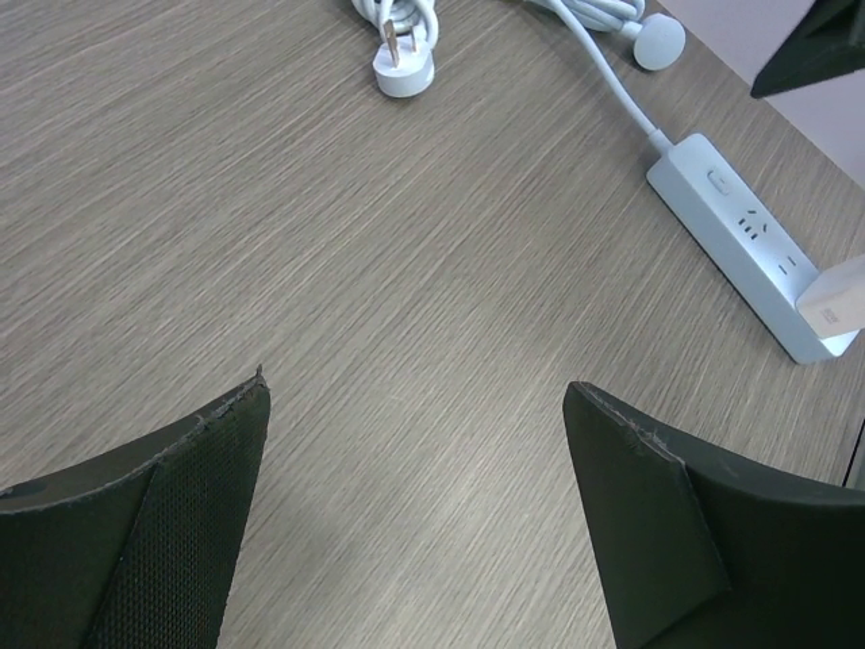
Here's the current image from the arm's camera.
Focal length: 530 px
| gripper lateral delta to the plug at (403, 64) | 1.3 cm left |
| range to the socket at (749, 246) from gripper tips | 29.5 cm |
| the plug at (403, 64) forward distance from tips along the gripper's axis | 23.9 cm |
